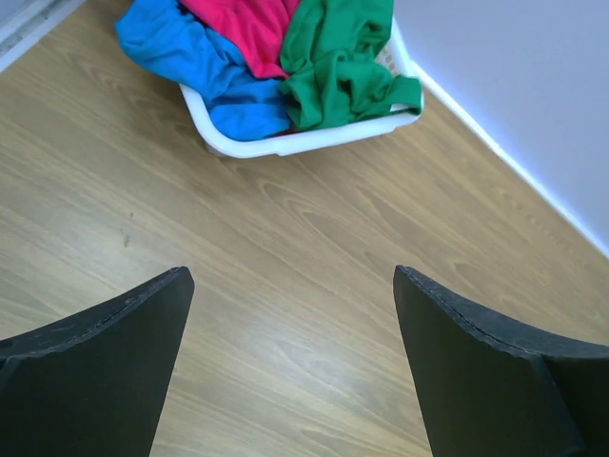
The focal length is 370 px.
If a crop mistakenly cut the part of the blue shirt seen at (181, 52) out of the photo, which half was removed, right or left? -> left
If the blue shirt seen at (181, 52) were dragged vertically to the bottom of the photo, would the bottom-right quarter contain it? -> no
